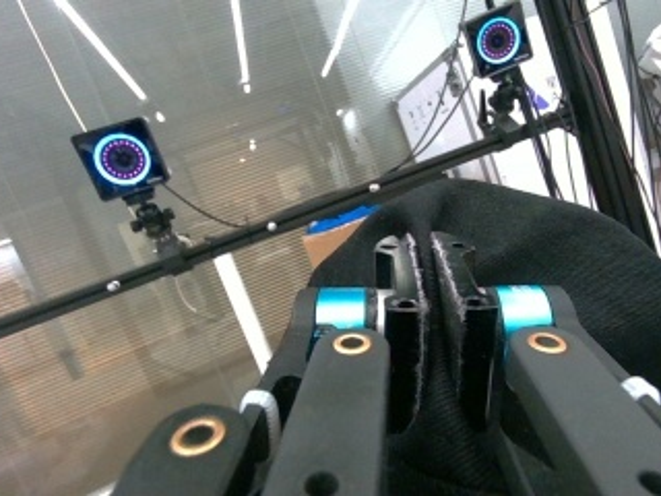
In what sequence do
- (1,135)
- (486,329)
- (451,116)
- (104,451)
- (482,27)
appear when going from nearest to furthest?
(486,329) < (482,27) < (451,116) < (1,135) < (104,451)

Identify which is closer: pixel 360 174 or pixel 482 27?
pixel 482 27

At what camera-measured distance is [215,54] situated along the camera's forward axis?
2523 mm

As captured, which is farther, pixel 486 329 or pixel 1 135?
pixel 1 135

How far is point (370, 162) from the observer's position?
2.69 meters

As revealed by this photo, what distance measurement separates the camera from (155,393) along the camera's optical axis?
8.525ft

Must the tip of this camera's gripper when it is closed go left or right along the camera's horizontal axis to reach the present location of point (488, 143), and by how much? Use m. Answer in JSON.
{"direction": "right", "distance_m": 0.371}

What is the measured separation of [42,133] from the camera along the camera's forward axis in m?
2.38

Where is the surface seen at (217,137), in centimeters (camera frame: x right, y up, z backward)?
(-61.5, 61.3, -255.3)

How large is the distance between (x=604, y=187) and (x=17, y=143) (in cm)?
260.2

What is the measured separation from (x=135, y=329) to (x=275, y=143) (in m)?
1.29

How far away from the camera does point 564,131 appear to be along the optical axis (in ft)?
3.70

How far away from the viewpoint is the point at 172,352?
8.543 feet

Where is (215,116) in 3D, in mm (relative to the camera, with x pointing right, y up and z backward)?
(-625, 725, -2544)

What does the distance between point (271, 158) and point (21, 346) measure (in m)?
1.64

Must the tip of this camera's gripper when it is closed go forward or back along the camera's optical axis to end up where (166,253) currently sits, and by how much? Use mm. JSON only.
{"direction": "forward", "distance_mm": 833}

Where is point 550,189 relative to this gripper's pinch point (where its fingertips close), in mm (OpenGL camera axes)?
(531, 154, -963)

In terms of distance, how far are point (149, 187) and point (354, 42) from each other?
212.6 cm

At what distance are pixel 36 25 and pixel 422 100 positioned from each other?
196.5 centimetres

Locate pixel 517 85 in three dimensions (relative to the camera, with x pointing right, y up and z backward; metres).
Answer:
(0.456, 0.396, -1.052)

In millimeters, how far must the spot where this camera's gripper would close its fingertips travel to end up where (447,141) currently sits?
2137

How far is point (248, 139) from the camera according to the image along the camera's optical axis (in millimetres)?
2578

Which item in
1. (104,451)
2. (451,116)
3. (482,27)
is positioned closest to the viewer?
(482,27)

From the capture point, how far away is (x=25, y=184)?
2.38 meters

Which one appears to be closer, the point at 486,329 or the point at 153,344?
the point at 486,329

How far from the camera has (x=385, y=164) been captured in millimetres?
2695

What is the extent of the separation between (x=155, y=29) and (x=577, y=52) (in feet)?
7.16
